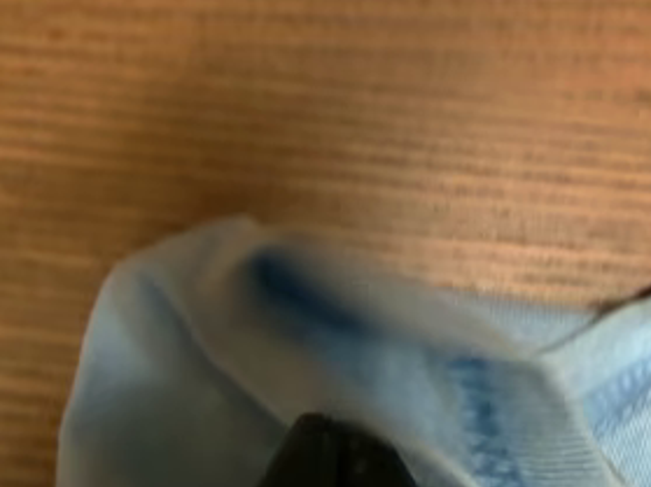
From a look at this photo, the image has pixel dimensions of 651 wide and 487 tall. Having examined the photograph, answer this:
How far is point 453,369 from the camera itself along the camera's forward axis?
131 millimetres

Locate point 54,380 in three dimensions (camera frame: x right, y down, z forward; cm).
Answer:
(-4.6, 2.3, 13.3)

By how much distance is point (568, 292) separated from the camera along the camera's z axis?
0.134 metres

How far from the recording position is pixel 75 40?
0.452 feet

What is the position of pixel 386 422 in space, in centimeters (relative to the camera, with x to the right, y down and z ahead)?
(1.0, 3.0, 13.1)

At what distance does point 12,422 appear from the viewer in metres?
0.132

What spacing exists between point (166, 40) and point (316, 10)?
28 mm

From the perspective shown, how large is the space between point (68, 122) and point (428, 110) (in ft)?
0.213

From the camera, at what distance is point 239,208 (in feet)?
0.443

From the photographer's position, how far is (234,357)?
132mm

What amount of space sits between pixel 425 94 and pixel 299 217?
32 millimetres

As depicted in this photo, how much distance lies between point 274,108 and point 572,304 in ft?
0.209

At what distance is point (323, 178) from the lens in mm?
136

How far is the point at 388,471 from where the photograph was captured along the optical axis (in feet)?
0.259

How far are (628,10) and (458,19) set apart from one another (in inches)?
1.28

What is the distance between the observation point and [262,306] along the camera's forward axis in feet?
0.436

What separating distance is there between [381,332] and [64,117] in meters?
0.068

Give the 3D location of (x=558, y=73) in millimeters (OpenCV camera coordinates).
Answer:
(43, -31, 137)
